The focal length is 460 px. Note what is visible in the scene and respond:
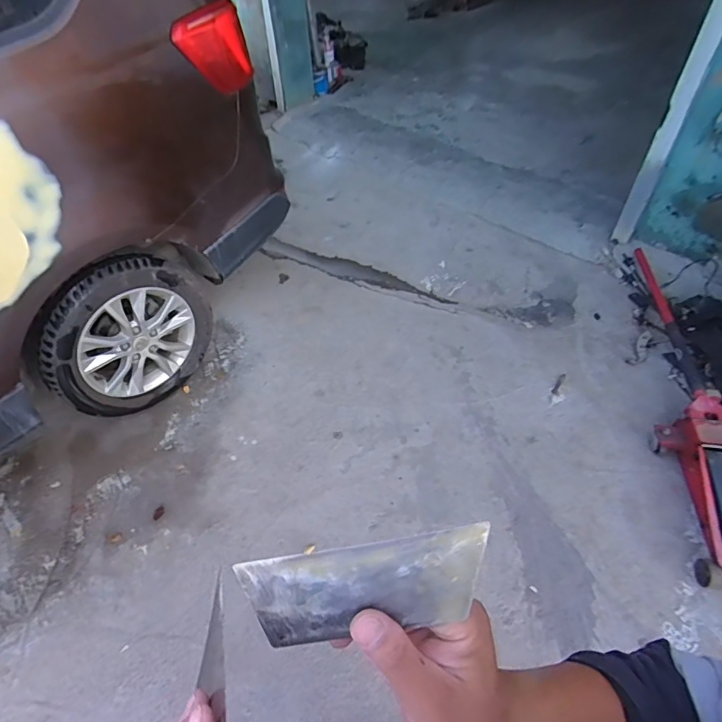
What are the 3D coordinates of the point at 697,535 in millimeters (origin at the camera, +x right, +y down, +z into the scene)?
(1022, 530, 1410)

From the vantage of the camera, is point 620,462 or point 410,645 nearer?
point 410,645

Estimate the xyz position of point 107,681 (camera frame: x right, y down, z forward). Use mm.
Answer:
(-689, 870, 1261)

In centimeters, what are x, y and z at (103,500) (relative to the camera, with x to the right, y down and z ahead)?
(-89.8, 48.7, 162.3)

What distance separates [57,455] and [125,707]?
35.01 inches

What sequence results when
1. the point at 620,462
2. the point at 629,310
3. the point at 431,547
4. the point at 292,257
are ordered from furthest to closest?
the point at 292,257 > the point at 629,310 > the point at 620,462 > the point at 431,547

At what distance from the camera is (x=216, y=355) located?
6.699 ft

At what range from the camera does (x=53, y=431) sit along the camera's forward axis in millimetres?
1771

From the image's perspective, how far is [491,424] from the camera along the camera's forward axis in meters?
1.735

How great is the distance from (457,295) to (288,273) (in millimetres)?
852

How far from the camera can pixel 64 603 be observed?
1.403 metres

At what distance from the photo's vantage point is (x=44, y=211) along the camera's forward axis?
4.020 feet

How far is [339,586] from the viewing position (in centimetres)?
26.7

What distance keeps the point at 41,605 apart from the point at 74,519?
26.3 centimetres

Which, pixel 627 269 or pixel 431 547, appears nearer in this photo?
pixel 431 547

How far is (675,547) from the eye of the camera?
139.6 centimetres

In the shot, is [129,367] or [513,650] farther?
[129,367]

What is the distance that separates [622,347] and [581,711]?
6.035ft

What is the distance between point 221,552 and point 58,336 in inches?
32.98

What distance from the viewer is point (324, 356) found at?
198.1cm

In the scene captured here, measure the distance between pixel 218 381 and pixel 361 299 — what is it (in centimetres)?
74.7

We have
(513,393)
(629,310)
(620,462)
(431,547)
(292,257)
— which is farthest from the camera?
(292,257)

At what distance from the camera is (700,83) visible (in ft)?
5.616
